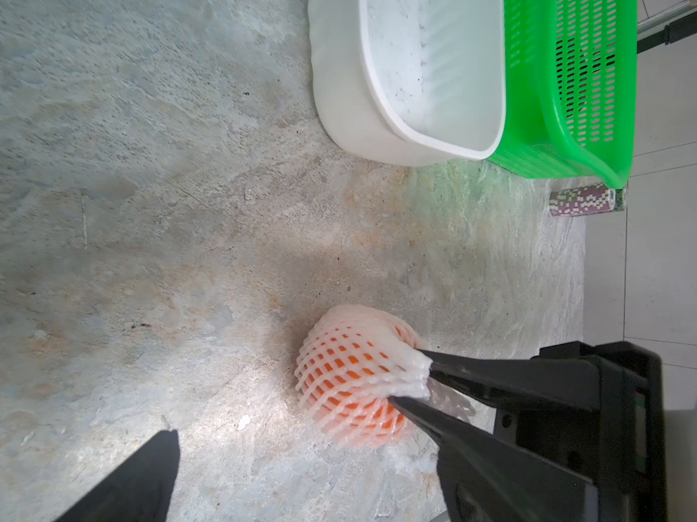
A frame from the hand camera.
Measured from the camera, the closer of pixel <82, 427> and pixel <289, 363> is pixel <82, 427>.
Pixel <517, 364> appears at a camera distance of 15 cm.
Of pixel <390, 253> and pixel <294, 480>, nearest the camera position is pixel <294, 480>.
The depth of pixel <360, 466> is 23 cm.
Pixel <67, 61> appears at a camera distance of 12 cm.
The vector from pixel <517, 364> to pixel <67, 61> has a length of 25 cm.
